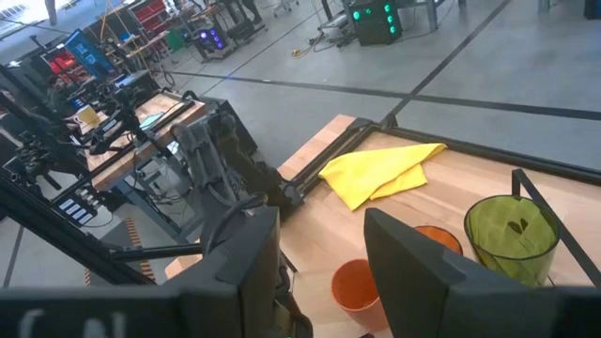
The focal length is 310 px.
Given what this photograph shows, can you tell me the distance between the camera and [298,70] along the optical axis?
4.297m

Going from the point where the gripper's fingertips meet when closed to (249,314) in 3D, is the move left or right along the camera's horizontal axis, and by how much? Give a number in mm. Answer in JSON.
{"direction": "left", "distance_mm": 21}

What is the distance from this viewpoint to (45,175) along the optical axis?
1.768m

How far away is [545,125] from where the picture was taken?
179.5 cm

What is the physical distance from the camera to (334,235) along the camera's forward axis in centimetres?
70.5

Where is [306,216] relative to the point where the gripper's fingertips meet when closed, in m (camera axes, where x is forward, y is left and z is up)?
(0.683, -0.008, -0.102)

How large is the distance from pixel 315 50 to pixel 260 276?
16.154 feet

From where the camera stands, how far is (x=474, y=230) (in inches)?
15.16

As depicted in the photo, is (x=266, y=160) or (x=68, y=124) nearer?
(x=68, y=124)

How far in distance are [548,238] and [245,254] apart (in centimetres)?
41.0

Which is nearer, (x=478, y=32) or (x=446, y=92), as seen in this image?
(x=446, y=92)

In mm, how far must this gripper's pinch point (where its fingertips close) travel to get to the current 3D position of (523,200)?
369

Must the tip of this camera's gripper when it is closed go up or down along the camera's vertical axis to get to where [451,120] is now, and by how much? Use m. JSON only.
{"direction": "up", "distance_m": 0.366}

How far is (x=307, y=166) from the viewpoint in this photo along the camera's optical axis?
92.0cm

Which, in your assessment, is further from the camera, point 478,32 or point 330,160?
point 478,32

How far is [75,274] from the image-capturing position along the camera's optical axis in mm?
2656

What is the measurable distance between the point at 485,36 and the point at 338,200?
2953mm

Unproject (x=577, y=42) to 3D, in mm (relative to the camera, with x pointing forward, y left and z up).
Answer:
(2211, -2015, 915)

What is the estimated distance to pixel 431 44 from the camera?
3.189 metres

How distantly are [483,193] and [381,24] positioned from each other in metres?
3.590

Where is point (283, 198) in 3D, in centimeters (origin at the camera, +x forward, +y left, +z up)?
(81.1, 4.3, -7.7)

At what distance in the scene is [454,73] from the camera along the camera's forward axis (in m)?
2.620

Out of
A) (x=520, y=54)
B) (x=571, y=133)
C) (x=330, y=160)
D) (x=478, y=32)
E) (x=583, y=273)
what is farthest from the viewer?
(x=478, y=32)

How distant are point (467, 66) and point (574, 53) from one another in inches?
26.99

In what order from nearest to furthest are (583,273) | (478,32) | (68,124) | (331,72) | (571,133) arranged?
(583,273), (571,133), (68,124), (478,32), (331,72)

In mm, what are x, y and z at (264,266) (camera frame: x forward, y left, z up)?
(74, 8, -23)

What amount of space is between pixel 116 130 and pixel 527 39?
3.148m
